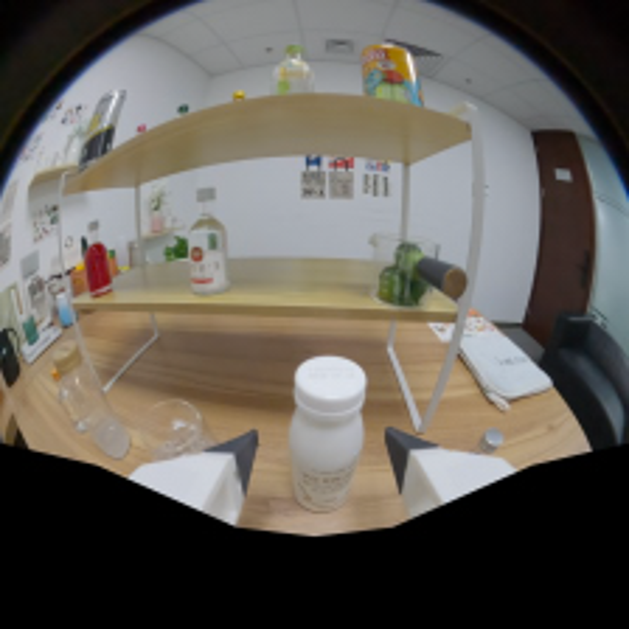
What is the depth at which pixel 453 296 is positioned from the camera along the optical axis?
13.3 centimetres

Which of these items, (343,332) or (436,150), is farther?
(343,332)

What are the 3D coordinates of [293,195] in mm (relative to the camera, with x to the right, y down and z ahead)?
(-169, -965, 1785)

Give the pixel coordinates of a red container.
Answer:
[96, 268]

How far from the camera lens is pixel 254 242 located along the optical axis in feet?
6.45

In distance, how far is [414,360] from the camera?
0.40m

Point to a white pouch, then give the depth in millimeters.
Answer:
(501, 369), 324 millimeters

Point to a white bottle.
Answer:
[327, 433]

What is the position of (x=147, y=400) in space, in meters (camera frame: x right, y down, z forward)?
(-0.244, 0.123, 0.281)

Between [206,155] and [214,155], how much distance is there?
0.01m

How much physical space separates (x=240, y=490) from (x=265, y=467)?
14.7cm

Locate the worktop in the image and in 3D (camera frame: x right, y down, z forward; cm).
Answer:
[268,400], at (-6.2, 11.2, 31.1)

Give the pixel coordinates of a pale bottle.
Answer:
(290, 68)

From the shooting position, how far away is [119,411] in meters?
0.25

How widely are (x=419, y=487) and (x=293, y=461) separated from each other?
0.09 metres

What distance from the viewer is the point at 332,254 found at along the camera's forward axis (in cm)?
197.9

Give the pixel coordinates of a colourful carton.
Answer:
(391,74)

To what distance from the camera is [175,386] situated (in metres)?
0.32

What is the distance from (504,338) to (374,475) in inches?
17.28

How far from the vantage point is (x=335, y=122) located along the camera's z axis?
0.535ft

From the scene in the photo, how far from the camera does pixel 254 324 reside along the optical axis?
0.52 metres

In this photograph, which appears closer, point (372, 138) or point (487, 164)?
point (372, 138)

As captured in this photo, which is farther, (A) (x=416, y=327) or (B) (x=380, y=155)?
(A) (x=416, y=327)
